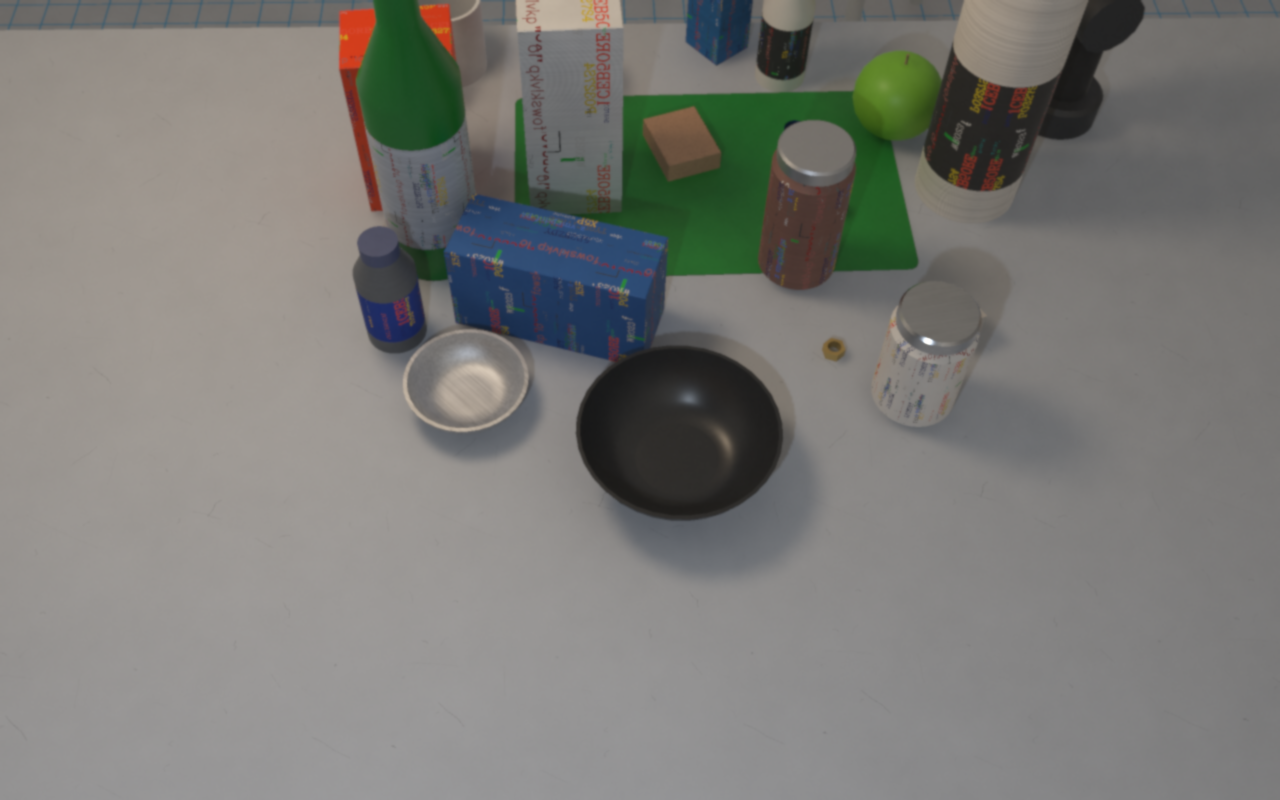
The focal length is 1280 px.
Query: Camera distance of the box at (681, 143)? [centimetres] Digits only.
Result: 113.2
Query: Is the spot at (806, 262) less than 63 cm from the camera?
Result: no
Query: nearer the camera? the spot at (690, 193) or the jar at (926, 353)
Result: jar at (926, 353)
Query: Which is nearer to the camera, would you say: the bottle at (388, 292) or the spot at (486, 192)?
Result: bottle at (388, 292)
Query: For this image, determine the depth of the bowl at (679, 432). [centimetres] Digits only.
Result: 98.1
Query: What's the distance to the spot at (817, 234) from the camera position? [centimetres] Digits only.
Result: 100.3
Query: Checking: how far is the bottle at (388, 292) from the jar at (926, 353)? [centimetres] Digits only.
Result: 40.0
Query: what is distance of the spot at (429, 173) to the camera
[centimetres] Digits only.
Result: 96.4
